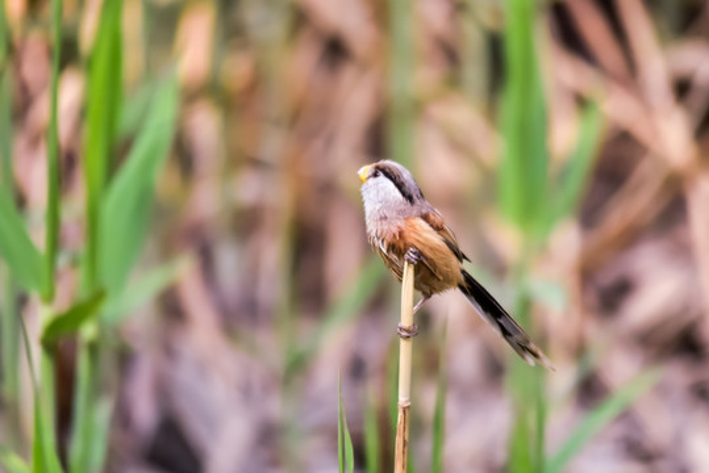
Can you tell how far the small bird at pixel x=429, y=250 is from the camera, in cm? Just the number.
83.7

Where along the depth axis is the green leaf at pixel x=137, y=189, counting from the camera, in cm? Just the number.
117.1

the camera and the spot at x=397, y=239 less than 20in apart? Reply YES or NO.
NO

